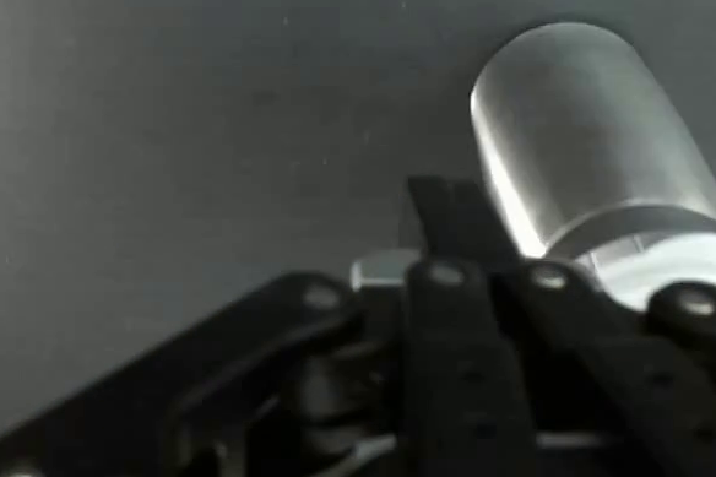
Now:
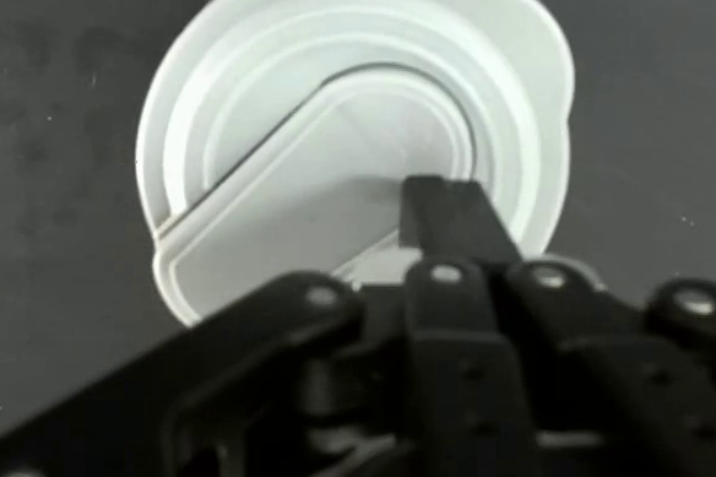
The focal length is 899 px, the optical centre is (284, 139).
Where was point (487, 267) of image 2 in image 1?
on the gripper
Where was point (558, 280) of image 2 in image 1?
on the gripper
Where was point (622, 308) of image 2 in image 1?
on the gripper
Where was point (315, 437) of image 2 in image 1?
on the gripper
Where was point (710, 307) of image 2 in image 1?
on the gripper
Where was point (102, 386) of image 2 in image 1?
on the gripper
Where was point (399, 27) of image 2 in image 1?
out of view
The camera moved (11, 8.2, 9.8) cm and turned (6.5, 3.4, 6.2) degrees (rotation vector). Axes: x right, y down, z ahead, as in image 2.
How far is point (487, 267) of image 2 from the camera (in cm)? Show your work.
In image 1: it moves with the camera, so can't triangulate
Depth by eye: about 13.5 cm
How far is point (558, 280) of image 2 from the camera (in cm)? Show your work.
In image 1: it moves with the camera, so can't triangulate
Depth by eye: about 12.7 cm
